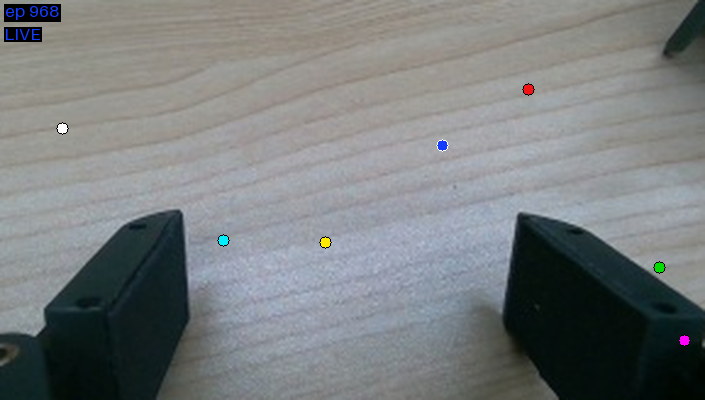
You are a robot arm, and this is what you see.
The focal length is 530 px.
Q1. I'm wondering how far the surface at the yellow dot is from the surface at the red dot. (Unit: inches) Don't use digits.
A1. Three inches

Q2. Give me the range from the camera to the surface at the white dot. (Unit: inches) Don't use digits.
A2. Five inches

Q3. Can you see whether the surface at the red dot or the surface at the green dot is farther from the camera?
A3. The surface at the red dot

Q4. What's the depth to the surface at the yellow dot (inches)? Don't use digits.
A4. Five inches

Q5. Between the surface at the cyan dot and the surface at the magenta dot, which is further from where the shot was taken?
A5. The surface at the cyan dot

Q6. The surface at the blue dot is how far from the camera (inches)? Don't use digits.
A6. Five inches

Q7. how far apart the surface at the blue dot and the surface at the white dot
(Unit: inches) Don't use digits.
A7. Four inches

